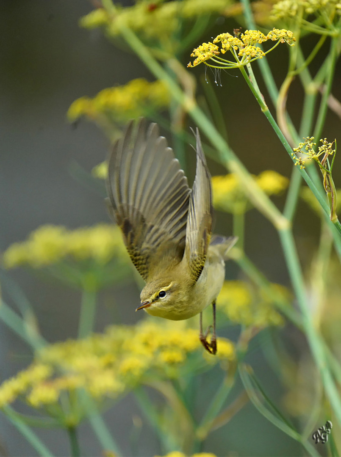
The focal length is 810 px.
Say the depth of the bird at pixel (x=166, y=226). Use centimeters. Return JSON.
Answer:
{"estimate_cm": 34.5}
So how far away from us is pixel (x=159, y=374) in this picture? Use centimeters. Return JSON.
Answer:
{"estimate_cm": 46.0}
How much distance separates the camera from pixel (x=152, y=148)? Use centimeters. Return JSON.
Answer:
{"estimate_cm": 33.4}
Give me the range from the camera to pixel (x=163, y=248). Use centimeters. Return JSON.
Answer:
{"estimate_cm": 35.4}
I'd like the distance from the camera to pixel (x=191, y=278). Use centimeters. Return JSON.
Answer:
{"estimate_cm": 32.2}
